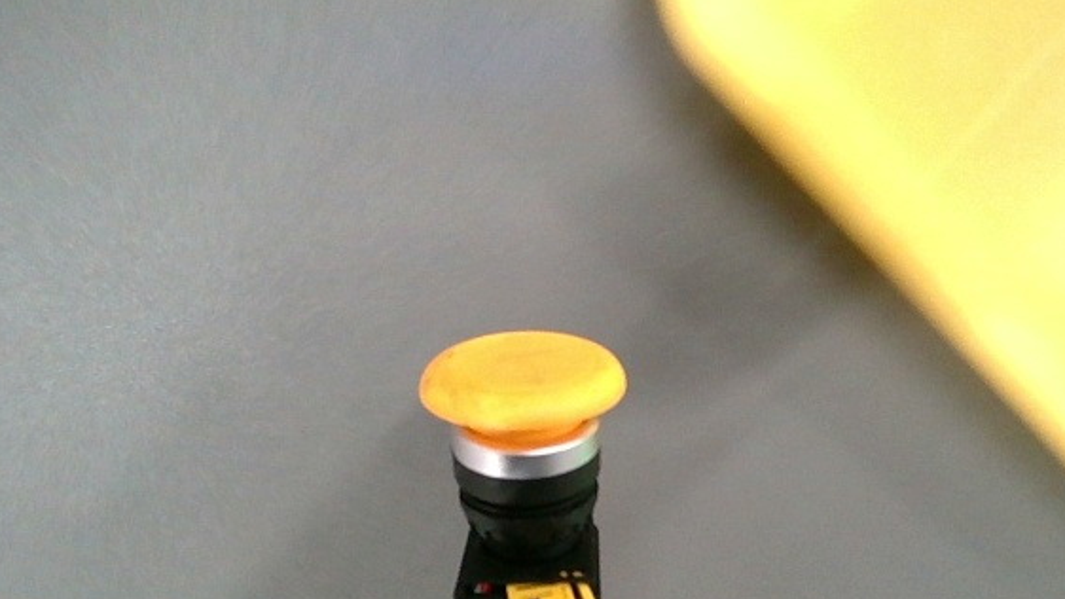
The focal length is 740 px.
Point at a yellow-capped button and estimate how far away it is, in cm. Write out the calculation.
Pixel: (520, 387)
Opposite edges: (419, 388), (626, 388)
Size in pixels = 626 - 419 = 207 px
Actual size ≈ 3.8 cm
Depth = focal length · actual size / size in pixels = 740 · 3.8 / 207 = 13.6 cm
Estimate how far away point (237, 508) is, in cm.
25.5
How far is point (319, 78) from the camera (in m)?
0.199
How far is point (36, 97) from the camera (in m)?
0.193
